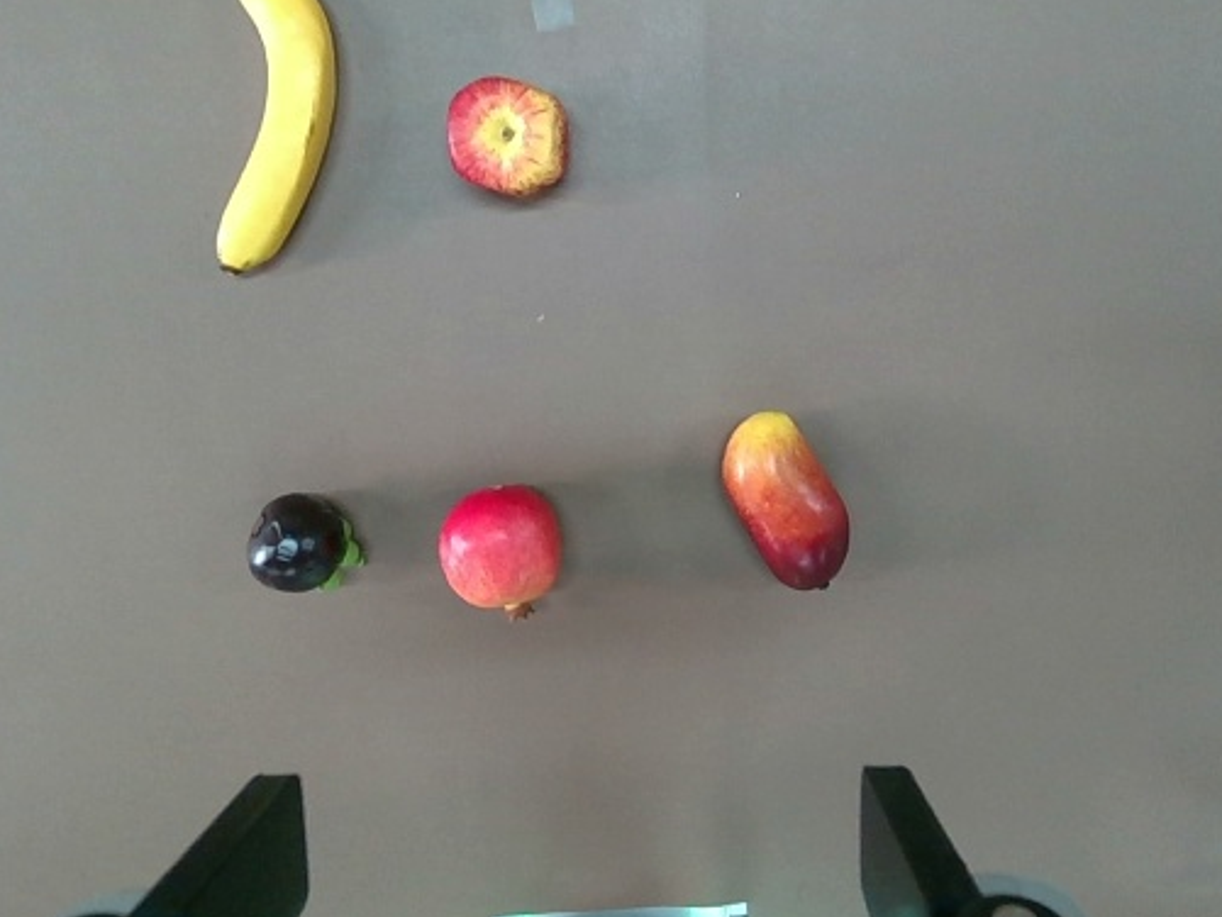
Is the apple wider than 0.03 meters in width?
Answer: Yep
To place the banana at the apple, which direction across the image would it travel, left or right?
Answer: Right
